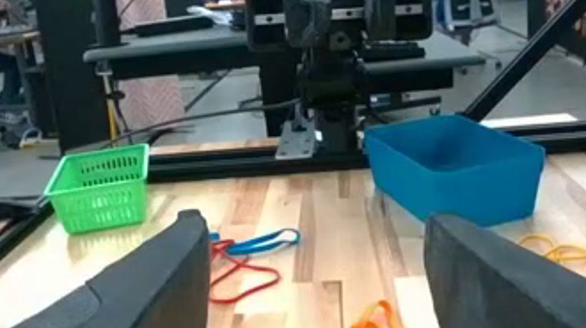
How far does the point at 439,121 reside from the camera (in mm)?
711

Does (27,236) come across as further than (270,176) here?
No

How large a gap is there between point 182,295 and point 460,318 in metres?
0.04

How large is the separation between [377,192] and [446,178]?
0.16 m

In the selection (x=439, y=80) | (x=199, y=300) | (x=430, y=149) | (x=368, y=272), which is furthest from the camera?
(x=439, y=80)

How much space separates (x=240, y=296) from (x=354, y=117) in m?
0.35

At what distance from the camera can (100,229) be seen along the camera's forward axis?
64.8cm

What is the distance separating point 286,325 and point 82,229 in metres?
0.31

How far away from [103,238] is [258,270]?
201 millimetres

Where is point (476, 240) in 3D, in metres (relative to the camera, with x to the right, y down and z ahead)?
(0.029, 0.012, 0.093)

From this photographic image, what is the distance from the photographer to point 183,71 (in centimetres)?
114.0

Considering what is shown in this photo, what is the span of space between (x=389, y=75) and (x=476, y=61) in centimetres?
17.3

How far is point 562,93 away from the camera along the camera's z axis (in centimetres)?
389.5

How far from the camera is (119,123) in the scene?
4.132 ft

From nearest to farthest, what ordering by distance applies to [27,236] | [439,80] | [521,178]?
[521,178]
[27,236]
[439,80]

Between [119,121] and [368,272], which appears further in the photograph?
[119,121]

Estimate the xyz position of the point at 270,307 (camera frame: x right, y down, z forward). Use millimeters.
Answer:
(-19, 116, 472)

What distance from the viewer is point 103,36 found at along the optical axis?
1.16m

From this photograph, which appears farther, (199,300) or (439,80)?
(439,80)

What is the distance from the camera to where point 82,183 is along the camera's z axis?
29.83 inches

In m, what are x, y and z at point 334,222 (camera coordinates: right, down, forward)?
(0.043, 0.061, 0.611)

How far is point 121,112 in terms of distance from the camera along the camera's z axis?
4.159 feet

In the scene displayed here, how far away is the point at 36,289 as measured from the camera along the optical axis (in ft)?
1.75
